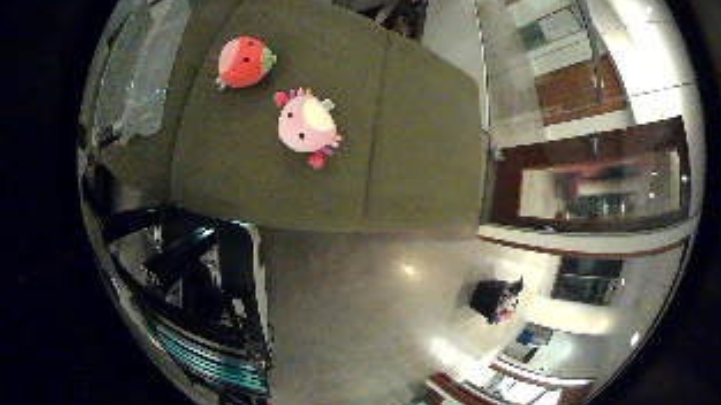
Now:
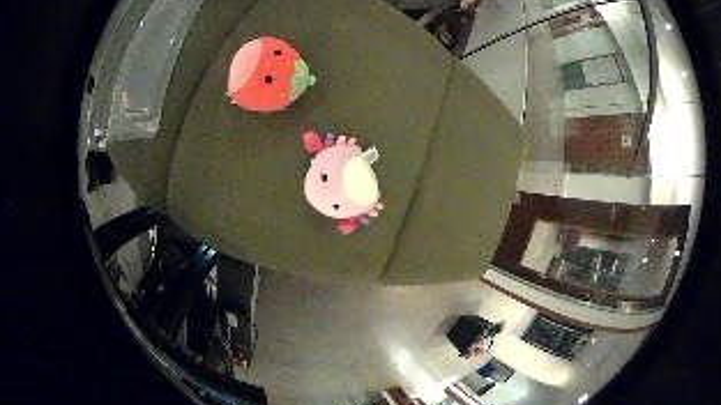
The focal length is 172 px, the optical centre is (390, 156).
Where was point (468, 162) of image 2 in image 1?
[422, 108]
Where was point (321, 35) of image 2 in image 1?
[279, 32]
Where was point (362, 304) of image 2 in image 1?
[372, 285]
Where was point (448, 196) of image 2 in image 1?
[409, 138]
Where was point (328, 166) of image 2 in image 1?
[292, 107]
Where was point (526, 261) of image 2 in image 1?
[526, 213]
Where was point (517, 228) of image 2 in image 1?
[505, 181]
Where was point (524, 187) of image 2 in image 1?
[503, 143]
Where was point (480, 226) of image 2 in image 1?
[453, 167]
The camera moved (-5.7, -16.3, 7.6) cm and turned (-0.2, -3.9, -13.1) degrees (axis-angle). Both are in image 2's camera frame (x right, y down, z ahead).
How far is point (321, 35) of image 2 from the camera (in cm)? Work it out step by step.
Match in image 1: (279, 32)
Lens distortion: too large to triangulate
Estimated depth: about 32.0 cm
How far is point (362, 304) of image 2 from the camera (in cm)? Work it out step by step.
Match in image 1: (372, 285)
Lens distortion: too large to triangulate
Estimated depth: about 83.6 cm
